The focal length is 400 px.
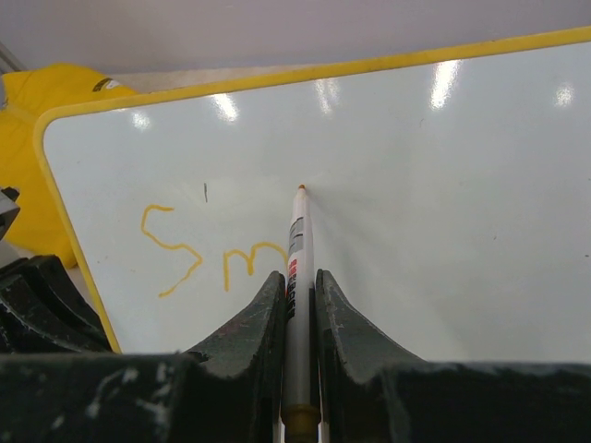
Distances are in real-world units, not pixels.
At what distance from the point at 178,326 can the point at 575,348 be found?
0.24 metres

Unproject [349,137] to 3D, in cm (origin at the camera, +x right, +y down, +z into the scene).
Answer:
(2.7, -4.2, 19.7)

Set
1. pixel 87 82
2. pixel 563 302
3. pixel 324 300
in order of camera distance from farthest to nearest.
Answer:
pixel 87 82 > pixel 563 302 > pixel 324 300

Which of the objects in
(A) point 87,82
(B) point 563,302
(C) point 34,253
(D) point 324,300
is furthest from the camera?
(A) point 87,82

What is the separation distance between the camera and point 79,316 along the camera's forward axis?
0.30 metres

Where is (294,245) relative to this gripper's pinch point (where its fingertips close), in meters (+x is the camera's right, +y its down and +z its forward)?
(-0.004, -0.012, 0.009)

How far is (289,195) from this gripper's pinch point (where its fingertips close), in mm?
77

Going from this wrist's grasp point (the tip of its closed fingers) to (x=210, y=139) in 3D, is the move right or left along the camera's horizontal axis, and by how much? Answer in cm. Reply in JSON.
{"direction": "left", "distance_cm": 4.8}

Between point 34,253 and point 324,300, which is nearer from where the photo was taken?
point 324,300

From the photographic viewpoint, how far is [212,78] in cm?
62.3

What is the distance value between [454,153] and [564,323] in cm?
11.5

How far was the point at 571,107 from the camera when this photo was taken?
0.17 m

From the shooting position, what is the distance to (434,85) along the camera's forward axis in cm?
17.9

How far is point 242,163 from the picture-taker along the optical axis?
0.707ft

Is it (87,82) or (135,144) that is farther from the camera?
(87,82)

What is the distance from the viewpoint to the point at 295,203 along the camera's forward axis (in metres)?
0.20

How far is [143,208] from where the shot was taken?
0.24 meters

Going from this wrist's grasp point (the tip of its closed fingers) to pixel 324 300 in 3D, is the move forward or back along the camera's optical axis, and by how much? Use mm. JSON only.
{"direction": "back", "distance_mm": 39}

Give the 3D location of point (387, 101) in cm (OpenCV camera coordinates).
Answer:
(4.3, -5.7, 18.7)

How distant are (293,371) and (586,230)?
0.17m

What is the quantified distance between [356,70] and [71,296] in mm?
264

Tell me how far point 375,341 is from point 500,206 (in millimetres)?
144

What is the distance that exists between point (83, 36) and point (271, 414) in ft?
2.42

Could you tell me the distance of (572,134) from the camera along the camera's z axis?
0.17 m

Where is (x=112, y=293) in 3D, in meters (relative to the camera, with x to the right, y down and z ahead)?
(-0.123, 0.048, 0.272)

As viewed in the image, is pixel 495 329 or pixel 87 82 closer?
pixel 495 329

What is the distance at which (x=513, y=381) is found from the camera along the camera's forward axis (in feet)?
0.10
